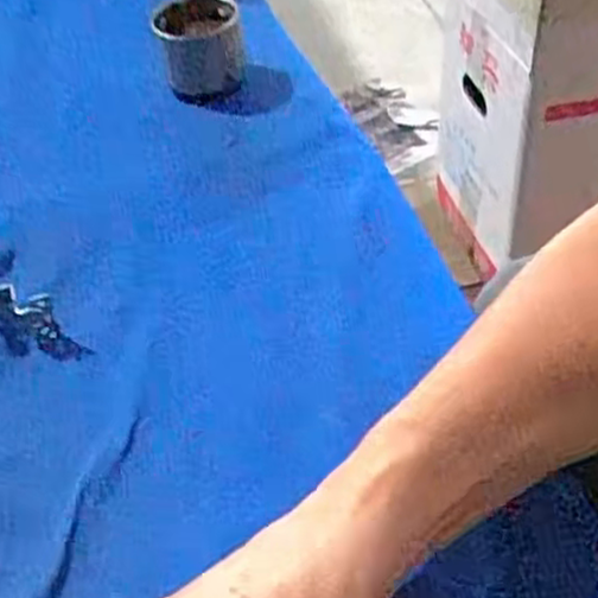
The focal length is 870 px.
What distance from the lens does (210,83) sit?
634 mm

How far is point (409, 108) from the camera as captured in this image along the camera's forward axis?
185.8cm

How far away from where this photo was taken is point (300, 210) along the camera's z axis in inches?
24.67

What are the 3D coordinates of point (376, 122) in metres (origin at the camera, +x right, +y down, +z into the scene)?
(0.164, -0.372, 1.851)

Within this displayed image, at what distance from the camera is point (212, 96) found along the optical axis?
2.089 feet

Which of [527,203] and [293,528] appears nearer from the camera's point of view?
[293,528]

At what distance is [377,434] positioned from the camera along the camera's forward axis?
0.324 meters

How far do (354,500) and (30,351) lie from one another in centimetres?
25.0

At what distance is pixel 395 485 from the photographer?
302 mm

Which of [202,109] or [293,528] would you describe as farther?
[202,109]

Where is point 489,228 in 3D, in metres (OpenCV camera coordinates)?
(0.272, -0.100, 1.244)

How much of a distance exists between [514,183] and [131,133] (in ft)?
2.171

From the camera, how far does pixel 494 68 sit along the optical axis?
1.106 metres

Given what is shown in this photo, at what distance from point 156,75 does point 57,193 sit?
16.1 centimetres

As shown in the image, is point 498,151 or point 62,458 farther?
point 498,151

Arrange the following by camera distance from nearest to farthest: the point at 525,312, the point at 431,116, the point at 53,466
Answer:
the point at 525,312 → the point at 53,466 → the point at 431,116

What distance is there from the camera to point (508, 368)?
1.143 ft

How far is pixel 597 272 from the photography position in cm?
37.1

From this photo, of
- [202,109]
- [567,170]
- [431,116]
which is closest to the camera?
[202,109]

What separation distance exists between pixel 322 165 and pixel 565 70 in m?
0.529

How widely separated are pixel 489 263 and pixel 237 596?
102.9 cm

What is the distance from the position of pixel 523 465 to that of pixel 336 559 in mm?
105

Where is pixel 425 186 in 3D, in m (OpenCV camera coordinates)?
(0.222, -0.197, 1.537)
